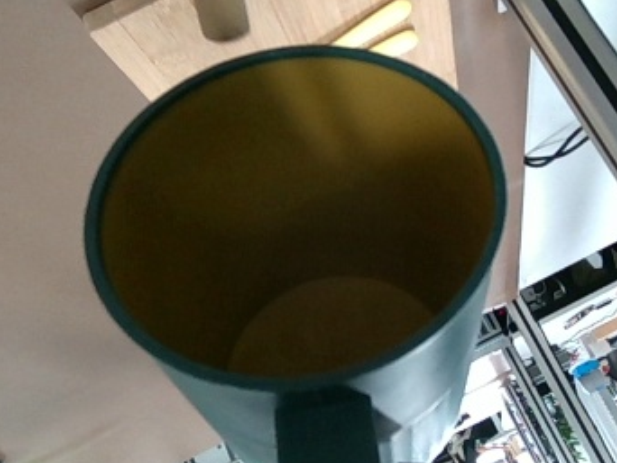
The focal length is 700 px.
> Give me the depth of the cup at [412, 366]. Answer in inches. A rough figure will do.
approximately 5 in
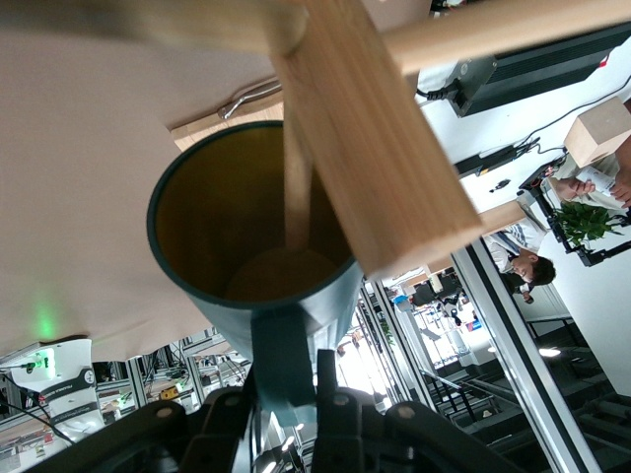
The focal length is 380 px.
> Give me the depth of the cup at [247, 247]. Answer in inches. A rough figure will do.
approximately 8 in
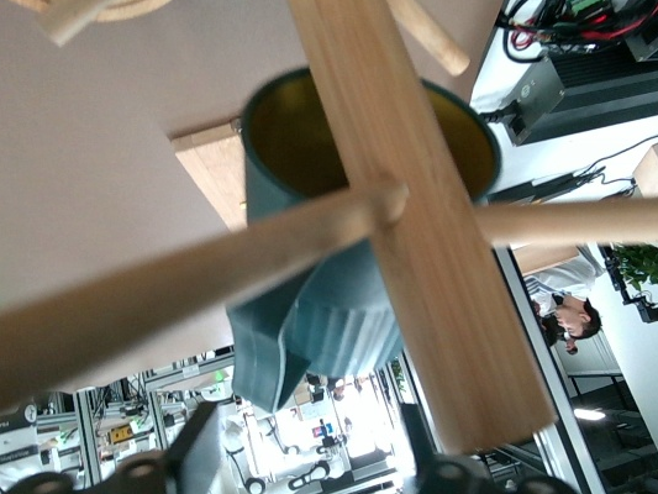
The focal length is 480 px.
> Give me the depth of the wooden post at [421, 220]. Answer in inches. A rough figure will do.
approximately 4 in
